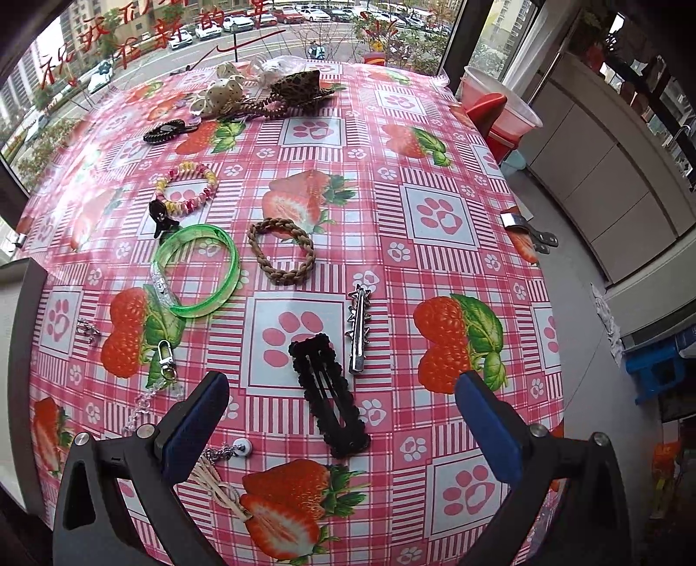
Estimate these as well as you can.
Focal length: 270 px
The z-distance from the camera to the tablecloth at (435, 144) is 28.9 cm.
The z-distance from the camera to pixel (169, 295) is 16.7 cm.
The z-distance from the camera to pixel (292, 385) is 16.6 cm.
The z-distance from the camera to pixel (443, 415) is 16.9 cm.
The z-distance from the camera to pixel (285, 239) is 20.7 cm.
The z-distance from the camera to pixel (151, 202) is 16.9 cm.
